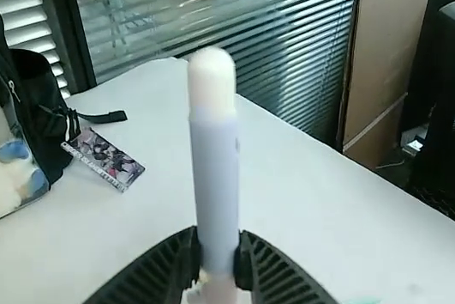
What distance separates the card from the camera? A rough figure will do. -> 20 inches
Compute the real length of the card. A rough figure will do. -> 4 inches
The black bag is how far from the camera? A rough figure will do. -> 17 inches
